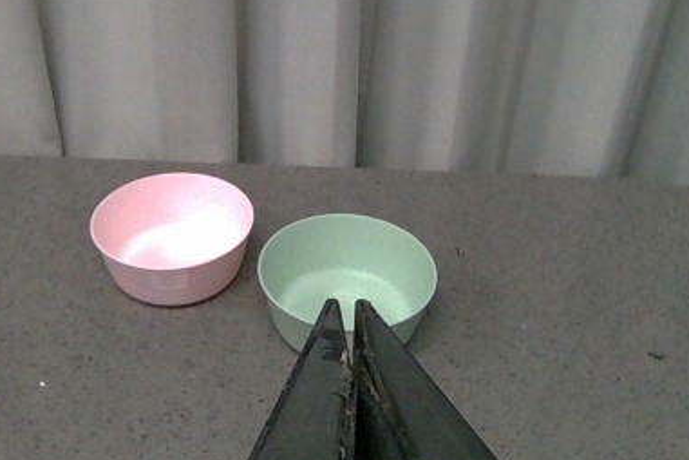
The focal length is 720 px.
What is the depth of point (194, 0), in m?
0.621
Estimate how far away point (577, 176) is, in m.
0.678
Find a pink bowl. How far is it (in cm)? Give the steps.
Pixel: (169, 230)
Edge pixels: (93, 239), (246, 239)
Size in pixels = 246 − 93 = 153 px
Actual size ≈ 11.4 cm
Distance from the camera = focal length × actual size ÷ size in pixels = 720 × 11.4 ÷ 153 = 53.6 cm
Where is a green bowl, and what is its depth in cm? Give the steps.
Pixel: (349, 258)
Edge pixels: (263, 286), (436, 271)
Size in pixels = √((436 − 263)² + (286 − 271)²) = 174 px
Actual size ≈ 11.8 cm
Distance from the camera = focal length × actual size ÷ size in pixels = 720 × 11.8 ÷ 174 = 48.8 cm
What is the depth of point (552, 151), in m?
0.709
